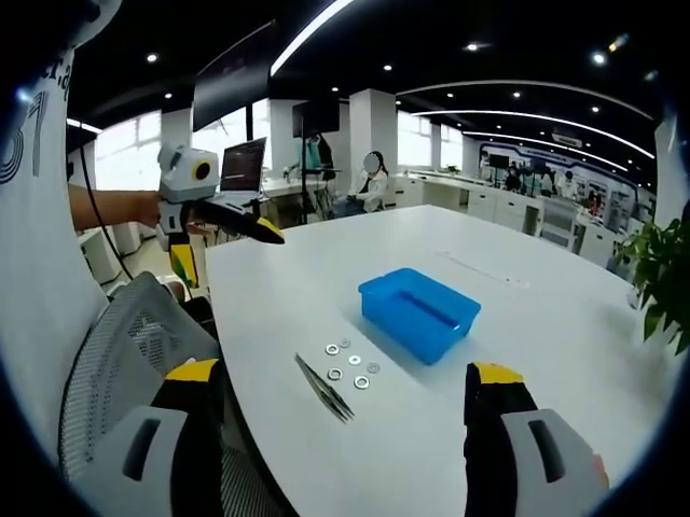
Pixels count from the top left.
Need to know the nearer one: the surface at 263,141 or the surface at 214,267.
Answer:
the surface at 214,267
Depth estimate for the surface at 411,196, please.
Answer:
330.4 centimetres
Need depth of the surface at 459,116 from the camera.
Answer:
449.5 centimetres
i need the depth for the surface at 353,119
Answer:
397.0 centimetres
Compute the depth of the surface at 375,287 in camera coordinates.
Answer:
38.3 centimetres
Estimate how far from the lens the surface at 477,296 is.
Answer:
41.1 centimetres
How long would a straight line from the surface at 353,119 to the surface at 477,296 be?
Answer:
466.4 centimetres
